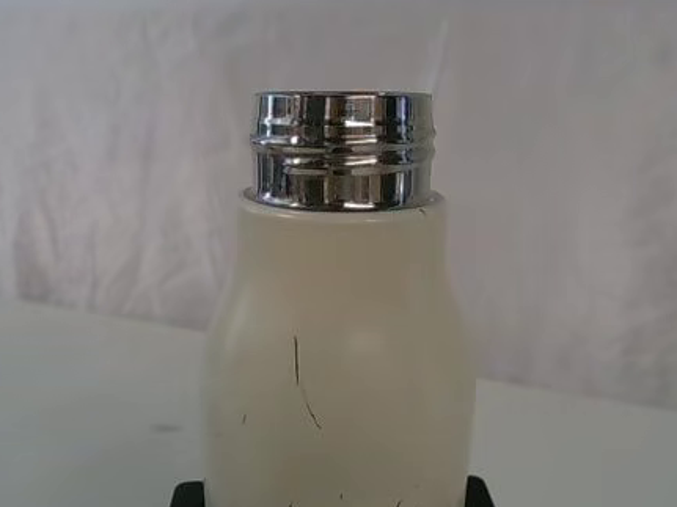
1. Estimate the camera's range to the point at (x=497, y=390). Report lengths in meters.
0.506 meters
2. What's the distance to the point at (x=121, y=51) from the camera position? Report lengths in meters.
0.603 meters
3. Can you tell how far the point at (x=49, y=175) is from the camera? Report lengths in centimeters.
65.6 centimeters
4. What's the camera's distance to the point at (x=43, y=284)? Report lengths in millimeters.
692 millimeters
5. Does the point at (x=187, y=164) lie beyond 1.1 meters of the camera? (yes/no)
no
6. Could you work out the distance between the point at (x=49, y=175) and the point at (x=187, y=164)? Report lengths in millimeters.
169 millimeters
